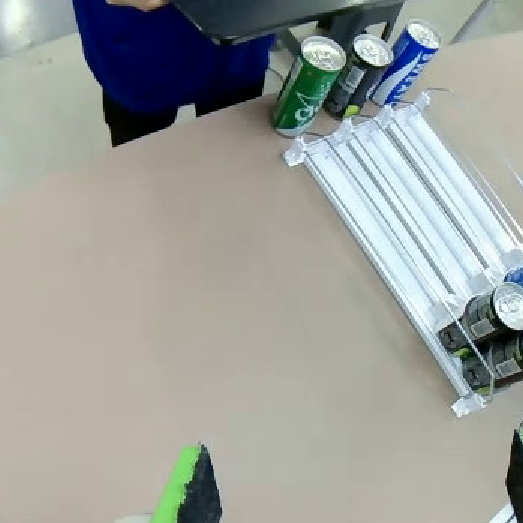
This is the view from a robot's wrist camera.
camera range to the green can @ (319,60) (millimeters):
550
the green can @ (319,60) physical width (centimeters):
5.0
